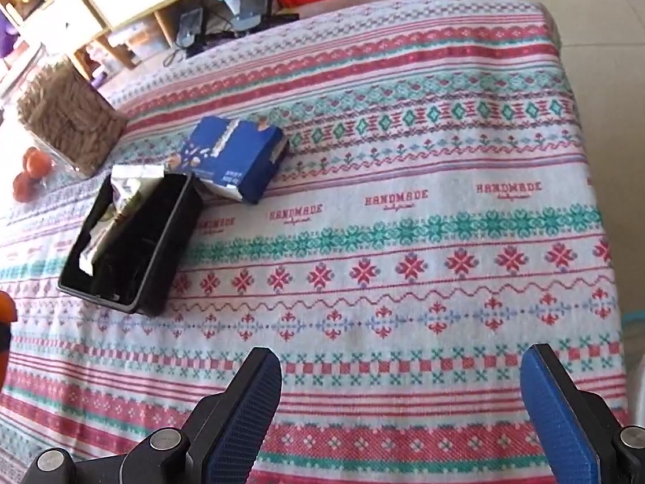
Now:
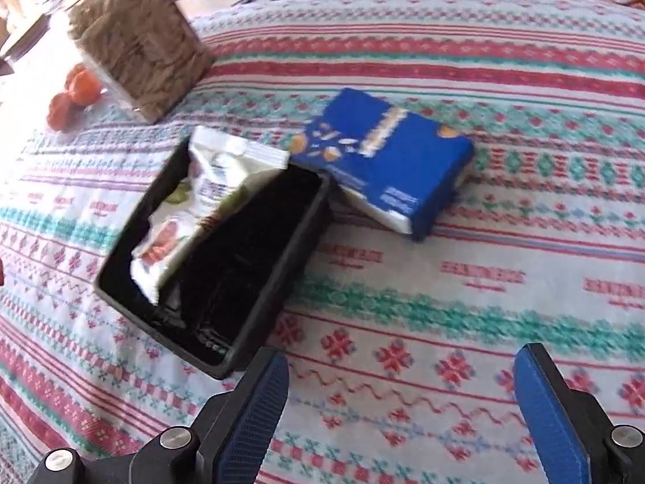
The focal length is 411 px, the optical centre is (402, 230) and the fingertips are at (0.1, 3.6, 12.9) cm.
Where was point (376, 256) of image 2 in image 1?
[230, 221]
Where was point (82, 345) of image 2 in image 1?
[56, 338]
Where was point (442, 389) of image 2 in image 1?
[272, 294]
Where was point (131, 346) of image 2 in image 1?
[88, 327]
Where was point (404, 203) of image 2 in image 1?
[235, 178]
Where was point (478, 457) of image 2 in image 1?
[299, 335]
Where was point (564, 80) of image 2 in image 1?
[359, 68]
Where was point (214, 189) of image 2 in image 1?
[126, 201]
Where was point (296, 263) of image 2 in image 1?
[178, 234]
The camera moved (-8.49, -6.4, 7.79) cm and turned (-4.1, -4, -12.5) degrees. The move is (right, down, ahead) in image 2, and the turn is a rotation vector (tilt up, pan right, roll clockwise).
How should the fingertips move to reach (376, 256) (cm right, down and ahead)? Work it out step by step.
Match in image 1: (230, 221)
Lens distortion: too large to triangulate
Estimated depth ≈ 20.3 cm
Right of the camera = (x - centre x) · depth / focal length = (376 - 402) · 20.3 / 411 = -1.3 cm
Down from the camera = (y - centre y) · depth / focal length = (256 - 230) · 20.3 / 411 = 1.3 cm
From the fingertips = (right, down, depth) - fingertips = (-1.3, 1.3, 20.3) - (0.1, 3.6, 12.9) = (-1.4, -2.3, 7.4) cm
If I closed now, would that point be between the fingertips? no
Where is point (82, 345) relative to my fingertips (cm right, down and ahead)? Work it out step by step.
Match in image 1: (56, 338)
Lens distortion: too large to triangulate
Estimated depth ≈ 20.3 cm
Right of the camera ≈ -21.2 cm
Down from the camera ≈ 7.6 cm
From the fingertips = (right, down, depth) - fingertips = (-21.2, 7.6, 20.3) - (0.1, 3.6, 12.9) = (-21.3, 4.0, 7.4) cm
If I closed now, would that point be between the fingertips? no
